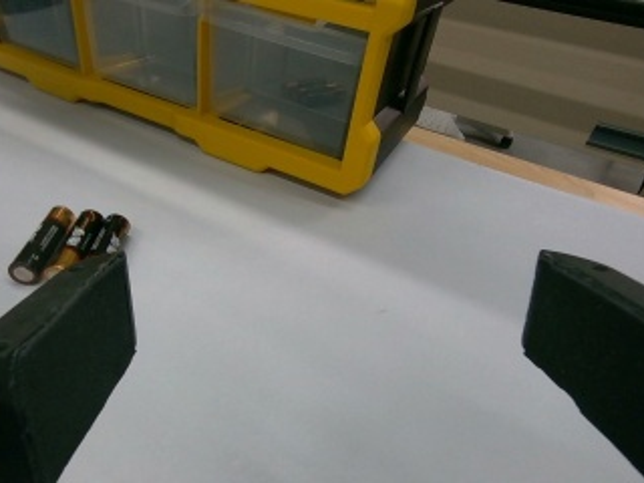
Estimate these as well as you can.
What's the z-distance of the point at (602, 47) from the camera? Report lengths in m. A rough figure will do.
about 1.13 meters
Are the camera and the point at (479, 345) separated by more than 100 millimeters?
yes
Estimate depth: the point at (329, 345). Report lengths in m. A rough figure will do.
about 0.20 meters
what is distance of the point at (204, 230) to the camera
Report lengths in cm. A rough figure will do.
about 25 centimeters
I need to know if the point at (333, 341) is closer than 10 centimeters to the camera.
no
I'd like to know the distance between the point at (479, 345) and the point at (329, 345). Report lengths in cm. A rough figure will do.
about 7 centimeters
